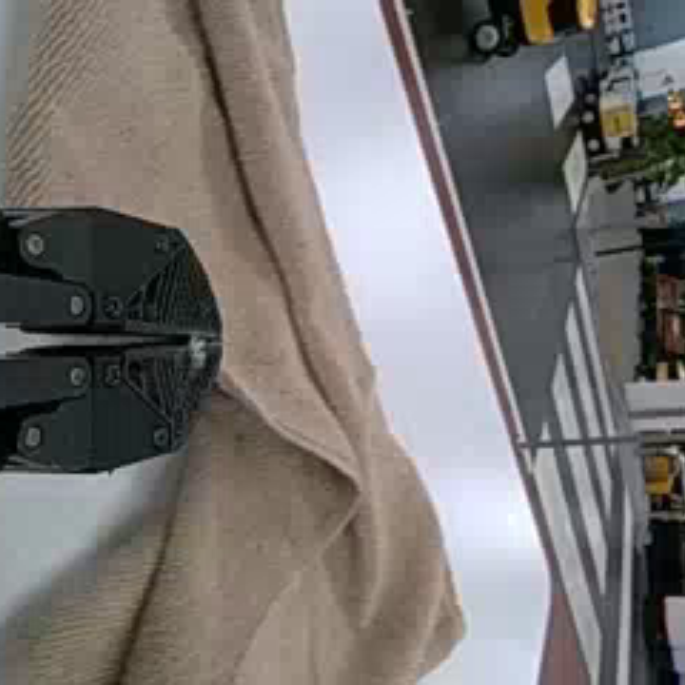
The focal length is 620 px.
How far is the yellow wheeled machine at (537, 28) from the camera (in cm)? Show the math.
Physical size ≈ 70.0 cm
Endpoints: (472, 28), (589, 28)
Size in the image = 589 − 472 = 117 px
Depth = focal length × physical size / size in the image = 620 × 70.0 / 117 = 370.9 cm
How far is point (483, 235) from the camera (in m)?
3.641
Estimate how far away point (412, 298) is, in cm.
51.9
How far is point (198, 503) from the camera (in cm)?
26.5
